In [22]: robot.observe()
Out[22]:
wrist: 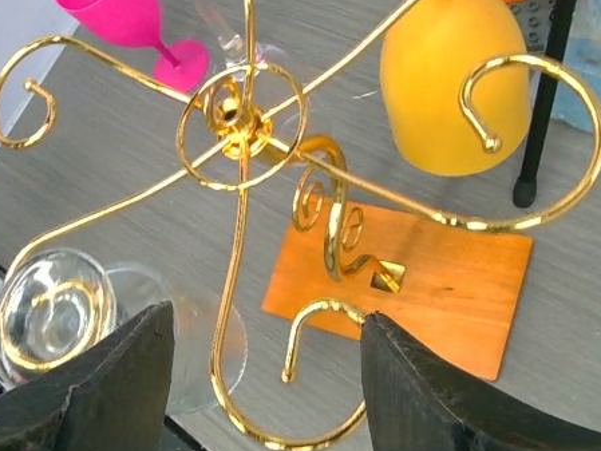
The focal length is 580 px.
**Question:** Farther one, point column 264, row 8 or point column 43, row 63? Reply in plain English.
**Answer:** Point column 43, row 63 is further away.

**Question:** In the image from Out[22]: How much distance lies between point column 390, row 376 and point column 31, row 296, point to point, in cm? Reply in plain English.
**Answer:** Just about 16.1cm.

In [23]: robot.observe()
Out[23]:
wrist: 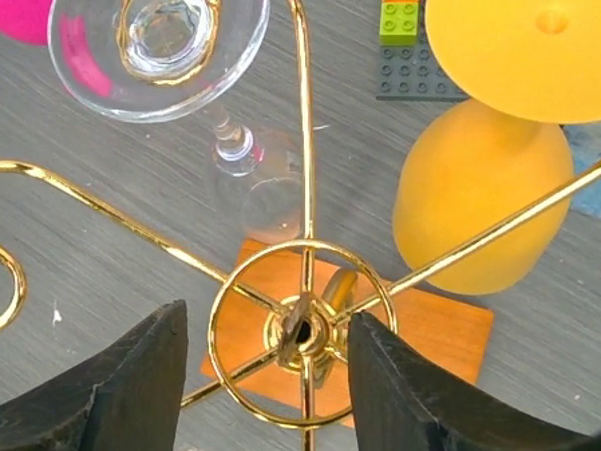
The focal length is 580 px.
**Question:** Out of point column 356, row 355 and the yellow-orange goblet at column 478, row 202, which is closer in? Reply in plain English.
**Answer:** Looks like point column 356, row 355.

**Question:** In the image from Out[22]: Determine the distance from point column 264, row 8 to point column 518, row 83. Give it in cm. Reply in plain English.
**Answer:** ~42.9cm

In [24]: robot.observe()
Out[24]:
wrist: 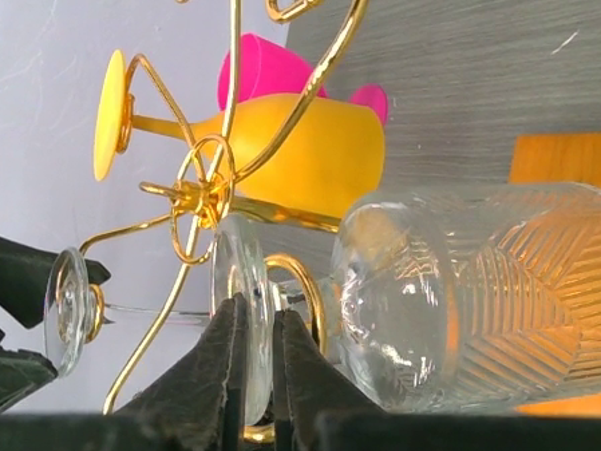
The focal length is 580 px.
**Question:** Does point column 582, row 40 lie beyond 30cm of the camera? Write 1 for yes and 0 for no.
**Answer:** 1

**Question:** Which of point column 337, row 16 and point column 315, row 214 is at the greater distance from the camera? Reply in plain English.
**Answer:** Probably point column 337, row 16.

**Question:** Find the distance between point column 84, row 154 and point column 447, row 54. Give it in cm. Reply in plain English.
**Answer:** Straight line: 46.9cm.

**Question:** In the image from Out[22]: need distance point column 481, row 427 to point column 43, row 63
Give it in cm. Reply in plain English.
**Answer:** Straight line: 84.2cm.

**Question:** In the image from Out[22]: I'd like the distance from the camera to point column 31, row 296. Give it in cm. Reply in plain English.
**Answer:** It's roughly 21.6cm from the lens.

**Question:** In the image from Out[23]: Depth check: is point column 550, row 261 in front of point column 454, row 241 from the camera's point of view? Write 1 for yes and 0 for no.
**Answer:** 0

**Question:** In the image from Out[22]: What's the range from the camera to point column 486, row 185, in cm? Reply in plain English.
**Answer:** 52.2cm or so.

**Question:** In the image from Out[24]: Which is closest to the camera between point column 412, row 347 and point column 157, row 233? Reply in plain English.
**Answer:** I'd say point column 412, row 347.

